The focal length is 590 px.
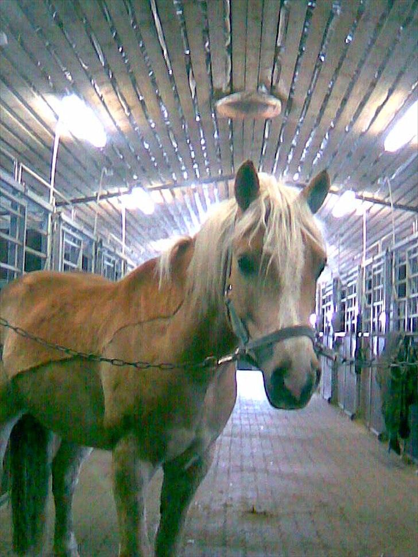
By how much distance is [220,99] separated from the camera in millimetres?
4273

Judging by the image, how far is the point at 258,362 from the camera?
5.15 ft

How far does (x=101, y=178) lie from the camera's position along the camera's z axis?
502 centimetres

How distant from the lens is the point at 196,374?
1.80 meters

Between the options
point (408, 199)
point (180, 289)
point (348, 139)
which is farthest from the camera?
point (408, 199)

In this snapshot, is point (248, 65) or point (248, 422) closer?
point (248, 65)

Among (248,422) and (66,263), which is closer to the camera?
(66,263)

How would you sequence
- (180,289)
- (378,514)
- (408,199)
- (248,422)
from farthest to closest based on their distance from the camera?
(248,422), (408,199), (378,514), (180,289)

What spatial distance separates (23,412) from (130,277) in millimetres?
776

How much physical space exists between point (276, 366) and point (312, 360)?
88 millimetres

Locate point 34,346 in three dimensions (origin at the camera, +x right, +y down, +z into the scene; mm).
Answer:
(-652, 254, 2184)

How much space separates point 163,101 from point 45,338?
2630mm

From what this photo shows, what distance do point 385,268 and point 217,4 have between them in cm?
389

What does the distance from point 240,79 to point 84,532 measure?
3.09m

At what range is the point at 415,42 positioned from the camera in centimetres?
344

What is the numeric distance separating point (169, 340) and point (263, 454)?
4.14 meters

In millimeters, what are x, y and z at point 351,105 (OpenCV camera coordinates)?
(1056, -1282, 4332)

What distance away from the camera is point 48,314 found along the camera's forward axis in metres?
2.28

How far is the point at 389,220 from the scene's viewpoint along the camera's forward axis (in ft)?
22.4

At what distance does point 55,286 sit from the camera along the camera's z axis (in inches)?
97.5

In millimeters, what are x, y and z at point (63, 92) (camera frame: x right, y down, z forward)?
(-988, -1264, 3971)

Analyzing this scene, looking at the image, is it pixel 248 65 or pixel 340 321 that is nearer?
pixel 248 65

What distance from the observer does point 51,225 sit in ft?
12.9
